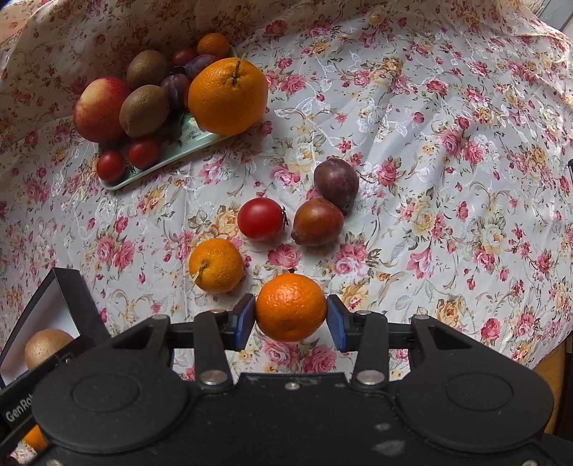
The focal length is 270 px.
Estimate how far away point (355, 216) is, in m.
0.211
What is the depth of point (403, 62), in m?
0.239
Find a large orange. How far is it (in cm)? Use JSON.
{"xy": [291, 303], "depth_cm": 11.9}
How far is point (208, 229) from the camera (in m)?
0.219
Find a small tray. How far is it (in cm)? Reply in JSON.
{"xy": [182, 136], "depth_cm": 23.7}
